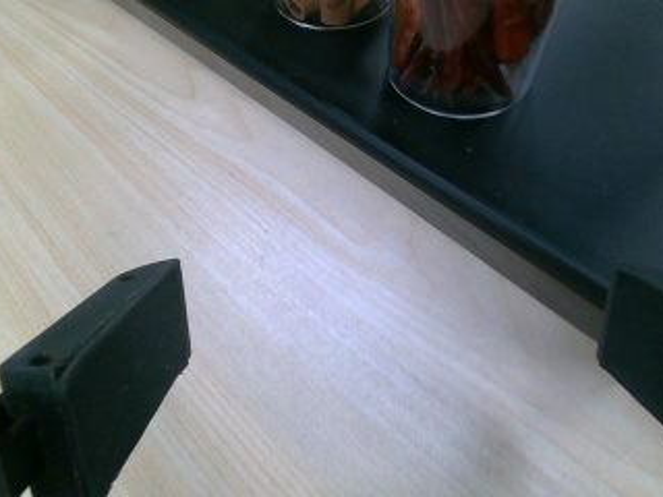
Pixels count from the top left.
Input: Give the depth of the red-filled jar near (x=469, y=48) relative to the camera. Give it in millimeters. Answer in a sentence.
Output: Looking through the camera, the red-filled jar near (x=469, y=48) is about 165 mm away.
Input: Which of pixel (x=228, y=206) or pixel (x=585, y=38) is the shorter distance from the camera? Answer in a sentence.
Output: The nearer to the camera, of pixel (x=228, y=206) and pixel (x=585, y=38), is pixel (x=228, y=206).
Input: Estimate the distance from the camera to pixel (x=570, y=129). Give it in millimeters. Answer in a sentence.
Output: As far as I can tell, pixel (x=570, y=129) is 181 mm from the camera.
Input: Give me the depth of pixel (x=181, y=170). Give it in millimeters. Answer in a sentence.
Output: The image puts pixel (x=181, y=170) at a depth of 192 mm.
